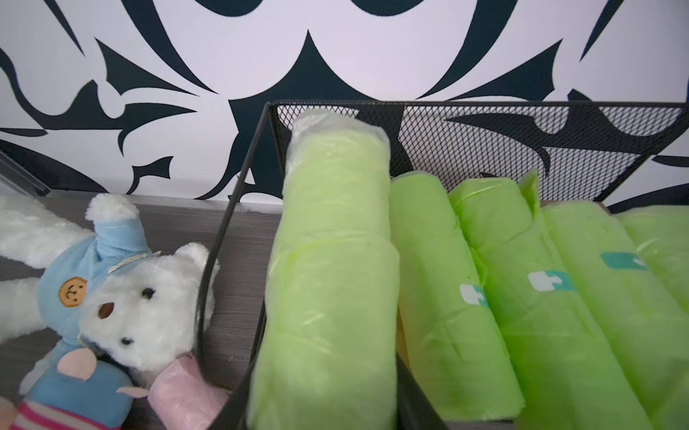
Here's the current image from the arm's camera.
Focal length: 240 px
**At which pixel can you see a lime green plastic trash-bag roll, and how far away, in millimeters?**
(328, 278), 76 millimetres

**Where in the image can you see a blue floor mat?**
I can't tell, because I don't see any blue floor mat.

